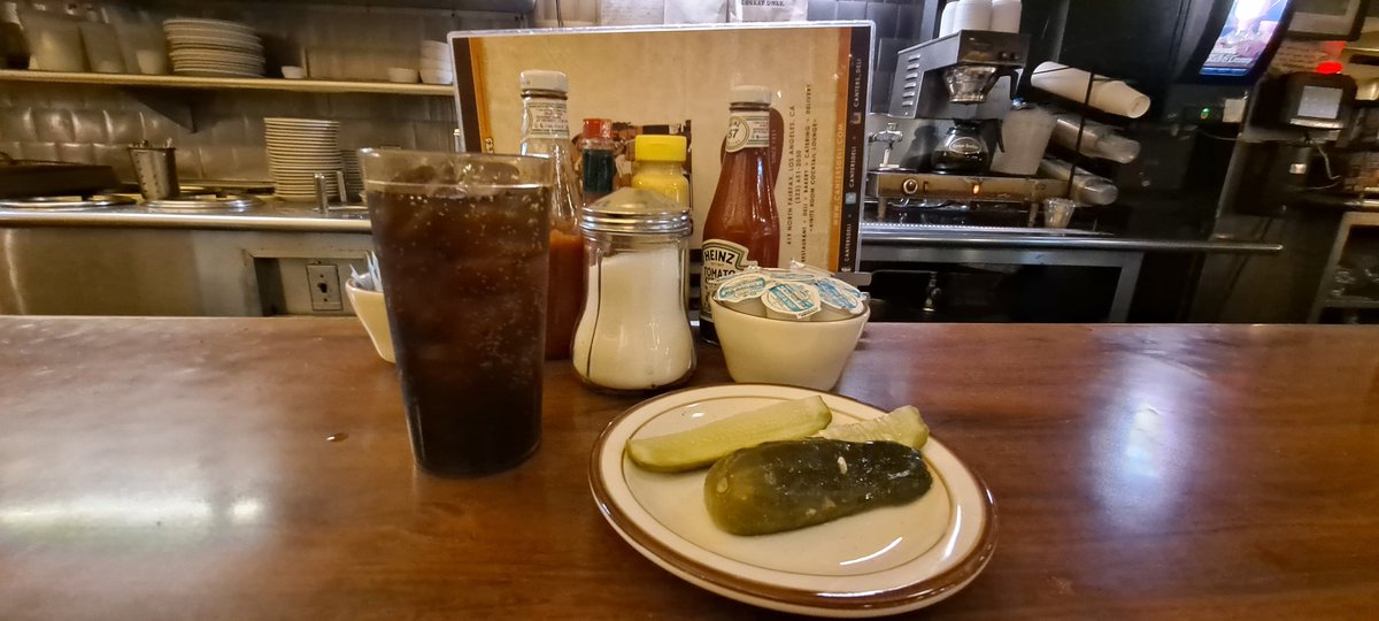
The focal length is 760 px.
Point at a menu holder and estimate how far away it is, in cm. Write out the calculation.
Position in the image: (702, 104)
Edges: (454, 50), (863, 145)
Span in the image = sqrt((863 - 454)^2 + (145 - 50)^2) = 420 px
Real span ≈ 36.3 cm
Distance from the camera = focal length * real span / span in the image = 760 * 36.3 / 420 = 65.7 cm
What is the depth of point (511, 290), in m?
0.376
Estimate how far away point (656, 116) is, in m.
0.663
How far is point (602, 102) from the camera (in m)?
0.662
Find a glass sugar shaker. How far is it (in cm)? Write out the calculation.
Position in the image: (634, 292)
Edges: (633, 391), (637, 188)
Span in the image = sqrt((637 - 633)^2 + (391 - 188)^2) = 203 px
Real span ≈ 12.8 cm
Distance from the camera = focal length * real span / span in the image = 760 * 12.8 / 203 = 47.9 cm
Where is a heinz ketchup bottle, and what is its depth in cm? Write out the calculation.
Position in the image: (740, 201)
Edges: (716, 339), (760, 85)
Span in the image = sqrt((760 - 716)^2 + (339 - 85)^2) = 258 px
Real span ≈ 18.6 cm
Distance from the camera = focal length * real span / span in the image = 760 * 18.6 / 258 = 54.8 cm
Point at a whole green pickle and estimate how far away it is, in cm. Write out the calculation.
Position in the image: (811, 483)
Edges: (703, 497), (926, 469)
Span in the image = sqrt((926 - 703)^2 + (497 - 469)^2) = 225 px
Real span ≈ 10.0 cm
Distance from the camera = focal length * real span / span in the image = 760 * 10.0 / 225 = 33.8 cm
